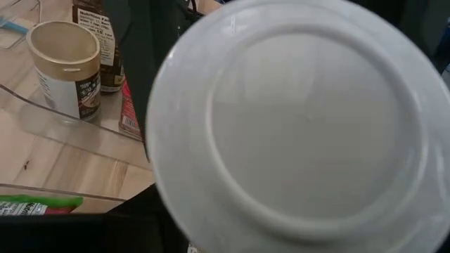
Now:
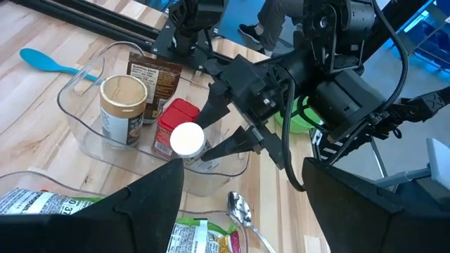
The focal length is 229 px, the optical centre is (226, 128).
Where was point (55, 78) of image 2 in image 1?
out of view
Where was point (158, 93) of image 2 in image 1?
[119, 51]
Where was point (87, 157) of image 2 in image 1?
[28, 135]
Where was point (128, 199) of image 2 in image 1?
on the gripper
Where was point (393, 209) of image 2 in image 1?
on the gripper
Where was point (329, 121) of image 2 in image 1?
moved
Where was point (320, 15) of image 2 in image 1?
moved
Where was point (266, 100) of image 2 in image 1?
moved
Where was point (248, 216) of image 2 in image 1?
hidden
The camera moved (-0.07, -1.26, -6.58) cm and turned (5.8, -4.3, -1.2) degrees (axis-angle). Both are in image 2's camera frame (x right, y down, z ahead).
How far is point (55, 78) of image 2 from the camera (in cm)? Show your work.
Match in image 1: out of view, so can't triangulate
Estimated depth ≈ 40.0 cm
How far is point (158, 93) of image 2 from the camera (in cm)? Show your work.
Match in image 1: (119, 51)
Lens distortion: small
Without the rotation = (119, 51) rotated by (-5.8, 4.3, 1.2) degrees = (143, 76)
Parallax in y = 76 − 93 = -17 px
Pixels from centre = 76 − 128 = -52 px
Depth = (focal length × move down − pixels from centre × move ahead) ÷ parallax = (229 × (-1.26) − (-52) × (-6.58)) ÷ (-17) = (-288.54 − 342.16) ÷ (-17) = -630.7 ÷ (-17) = 37.1 cm
